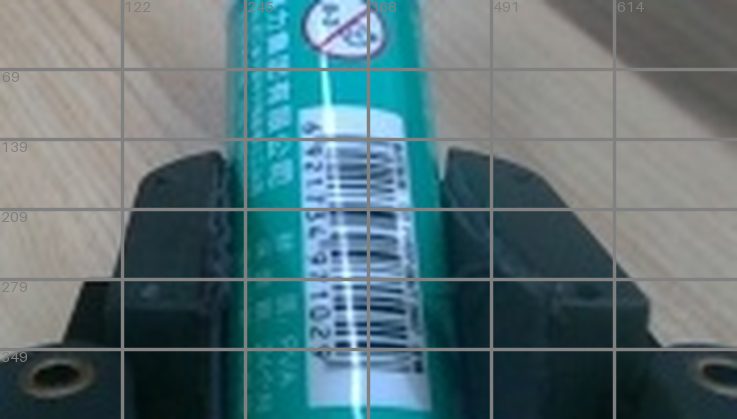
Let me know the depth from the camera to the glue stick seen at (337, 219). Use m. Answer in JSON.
{"answer_m": 0.090}
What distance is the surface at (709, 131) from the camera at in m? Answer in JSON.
{"answer_m": 0.155}
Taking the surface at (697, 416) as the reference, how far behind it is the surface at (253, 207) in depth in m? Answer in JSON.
{"answer_m": 0.025}
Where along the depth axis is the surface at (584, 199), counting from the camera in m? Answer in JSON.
{"answer_m": 0.147}
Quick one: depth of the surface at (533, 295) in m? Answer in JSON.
{"answer_m": 0.076}
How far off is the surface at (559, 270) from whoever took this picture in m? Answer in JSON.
{"answer_m": 0.079}
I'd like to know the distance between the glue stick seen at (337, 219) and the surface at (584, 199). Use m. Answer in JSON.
{"answer_m": 0.068}
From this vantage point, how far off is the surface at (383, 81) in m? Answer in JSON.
{"answer_m": 0.101}
